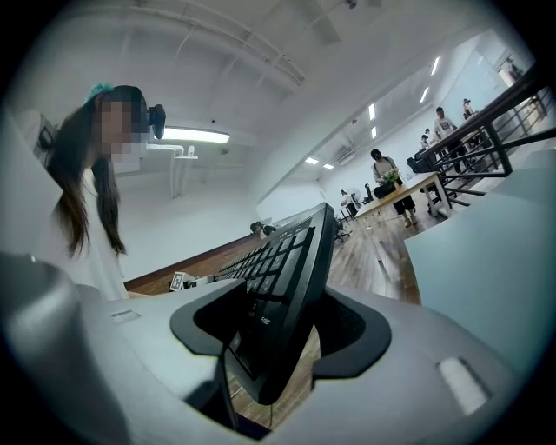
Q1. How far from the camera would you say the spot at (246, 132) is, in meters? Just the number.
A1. 2.576

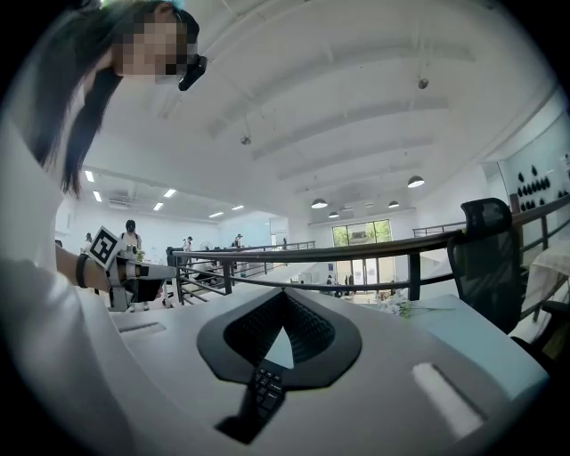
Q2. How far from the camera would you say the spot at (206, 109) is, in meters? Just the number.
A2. 1.789

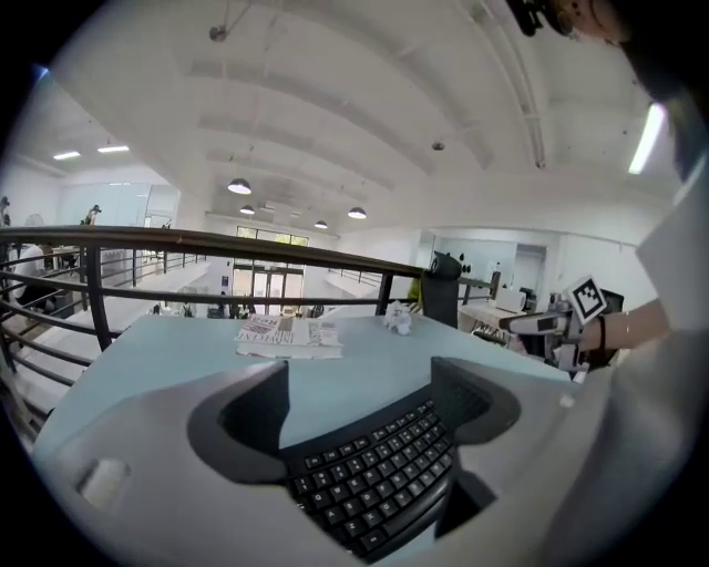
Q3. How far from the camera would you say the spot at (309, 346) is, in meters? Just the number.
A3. 0.359

